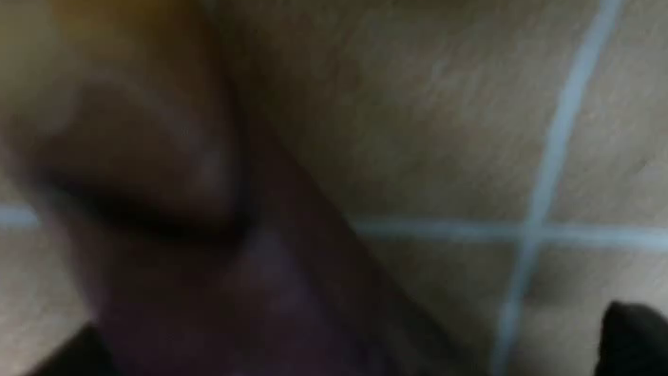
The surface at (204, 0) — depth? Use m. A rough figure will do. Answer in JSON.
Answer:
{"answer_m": 0.09}
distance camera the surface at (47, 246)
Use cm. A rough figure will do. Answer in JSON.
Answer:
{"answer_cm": 10}
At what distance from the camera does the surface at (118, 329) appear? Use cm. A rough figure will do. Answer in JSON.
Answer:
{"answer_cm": 8}
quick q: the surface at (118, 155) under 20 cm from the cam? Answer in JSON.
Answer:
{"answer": true}
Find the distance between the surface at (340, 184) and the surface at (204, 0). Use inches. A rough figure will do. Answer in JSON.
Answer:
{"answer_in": 1}
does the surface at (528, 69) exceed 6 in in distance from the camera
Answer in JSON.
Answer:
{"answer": false}
